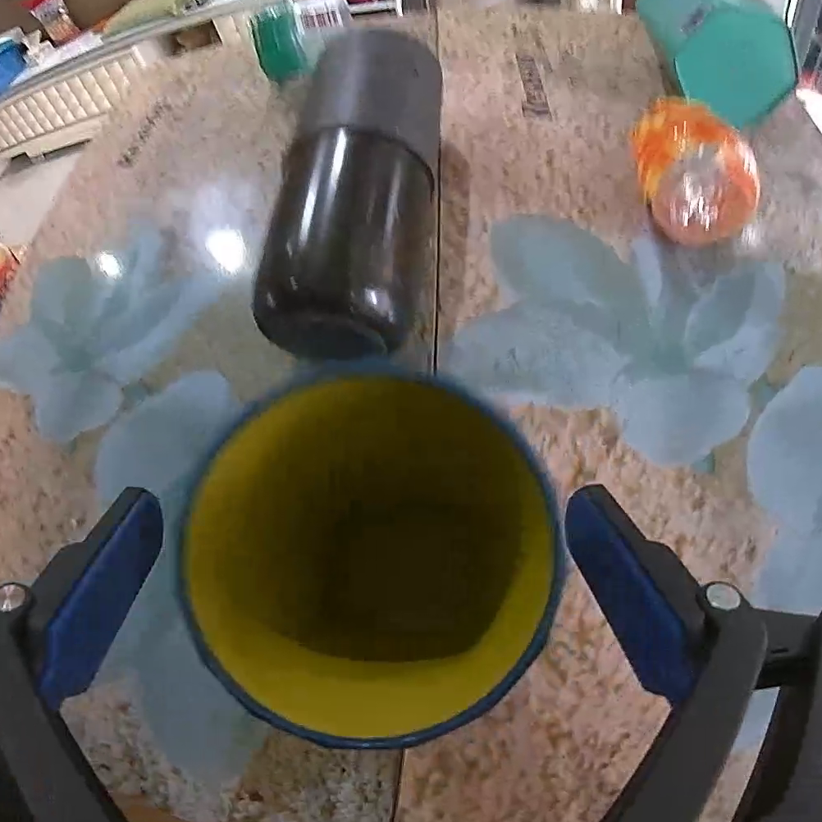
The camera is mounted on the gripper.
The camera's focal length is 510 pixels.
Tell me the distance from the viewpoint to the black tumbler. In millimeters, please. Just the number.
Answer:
192
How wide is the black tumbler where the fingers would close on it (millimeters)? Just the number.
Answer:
70
